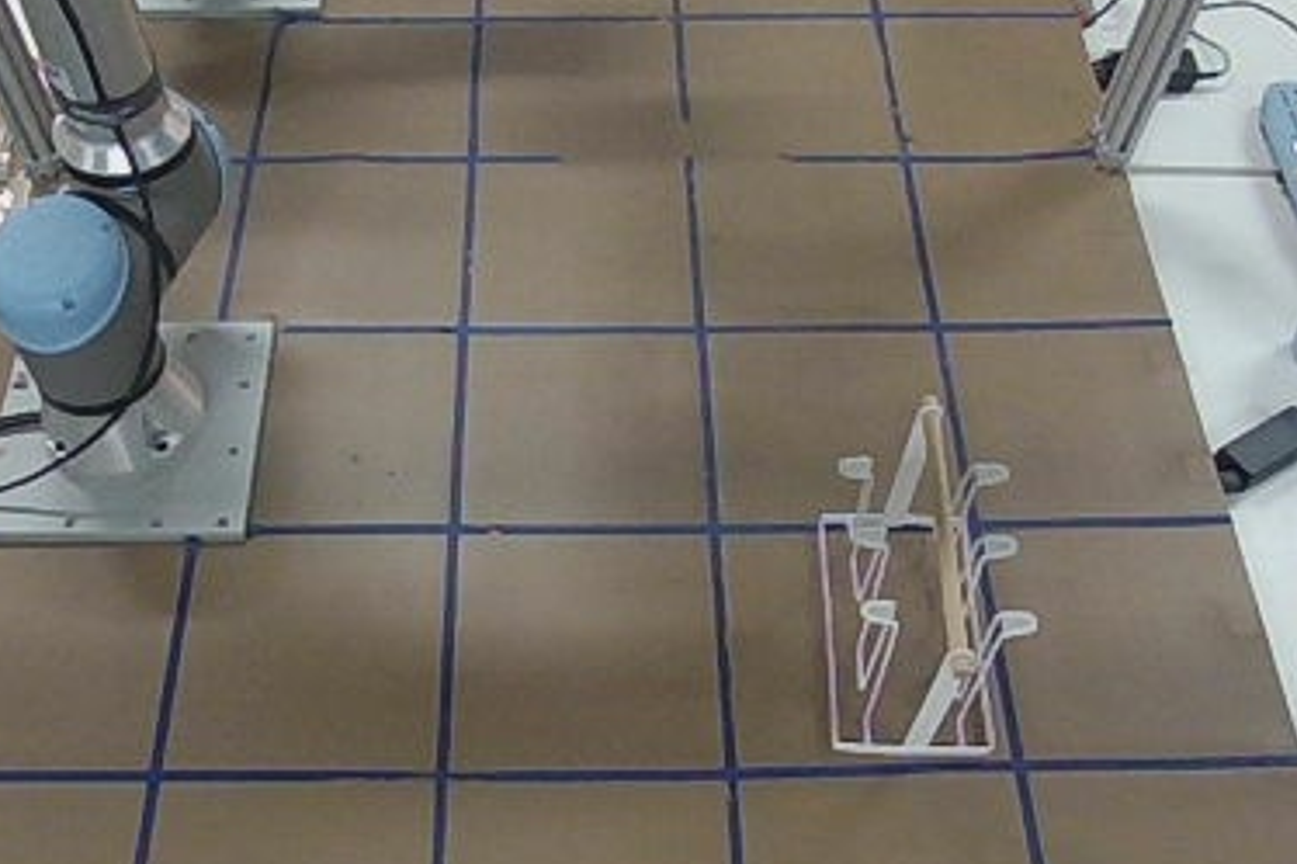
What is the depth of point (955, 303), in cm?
131.2
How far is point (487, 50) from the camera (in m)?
1.512
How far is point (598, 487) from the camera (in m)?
1.210
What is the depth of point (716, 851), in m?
1.028
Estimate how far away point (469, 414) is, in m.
1.249
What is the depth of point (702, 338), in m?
1.296
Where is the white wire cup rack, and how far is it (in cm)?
(910, 636), 111.8 cm
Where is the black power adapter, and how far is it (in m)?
(1246, 456), 1.286 m
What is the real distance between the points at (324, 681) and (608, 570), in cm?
27.1
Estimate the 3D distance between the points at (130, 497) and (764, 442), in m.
0.598
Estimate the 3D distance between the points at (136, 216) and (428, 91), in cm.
52.1
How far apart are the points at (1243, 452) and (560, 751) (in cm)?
76.6
